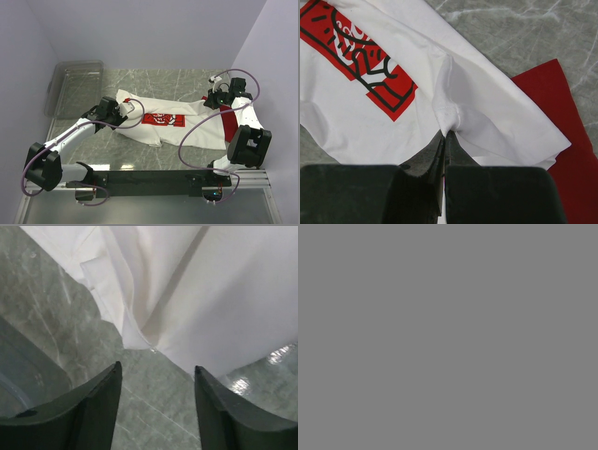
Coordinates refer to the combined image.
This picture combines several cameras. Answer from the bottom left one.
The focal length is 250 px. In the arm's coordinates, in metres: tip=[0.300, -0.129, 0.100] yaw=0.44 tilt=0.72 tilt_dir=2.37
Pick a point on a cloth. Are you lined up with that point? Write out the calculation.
Cloth: pixel (137, 337)
Spot straight below the gripper: (187, 344)
Gap right in the picture: about -0.039 m
Gap up in the picture: about 0.007 m
Picture right, in the arm's axes = (cos(yaw), sin(yaw)) = (cos(0.44), sin(0.44)) = (0.905, 0.426)
Picture up, in the arm's axes = (-sin(yaw), cos(yaw)) = (-0.426, 0.905)
Move = gap right * picture right + gap up * picture up = -0.039 * (0.905, 0.426) + 0.007 * (-0.426, 0.905) = (-0.038, -0.010) m
Target = tip + move = (0.300, -0.129) + (-0.038, -0.010) = (0.262, -0.139) m
Distance to move = sqrt((-0.038)^2 + (-0.010)^2) = 0.039 m
Lined up (within 0.02 m)? 0.039 >= 0.02, so no
